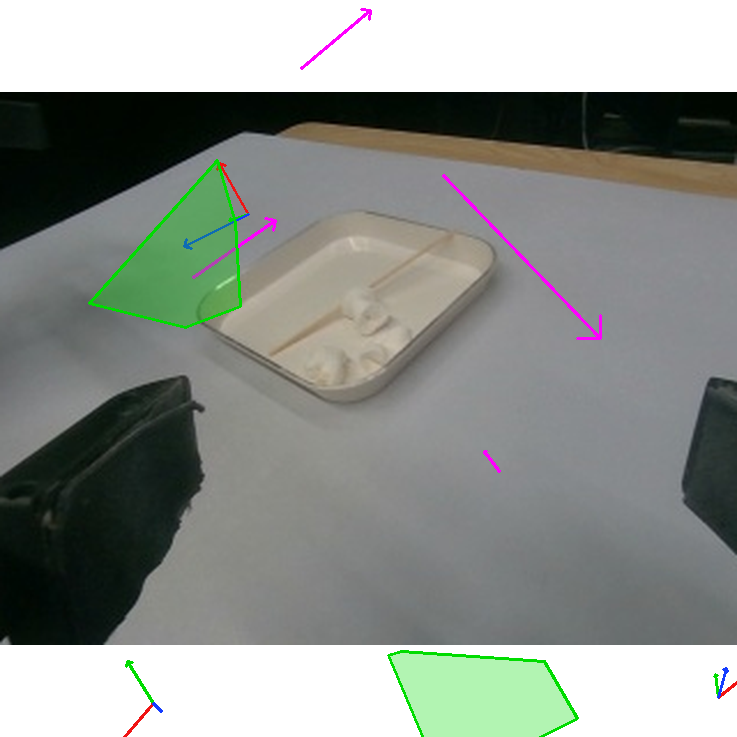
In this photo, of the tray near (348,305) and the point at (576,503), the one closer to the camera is the point at (576,503).
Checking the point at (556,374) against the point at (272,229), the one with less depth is the point at (556,374).
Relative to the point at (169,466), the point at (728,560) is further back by 88 mm.
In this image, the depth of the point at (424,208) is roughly 398 mm.
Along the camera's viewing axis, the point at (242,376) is 292 mm out.
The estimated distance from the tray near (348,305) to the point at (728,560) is 218 mm.
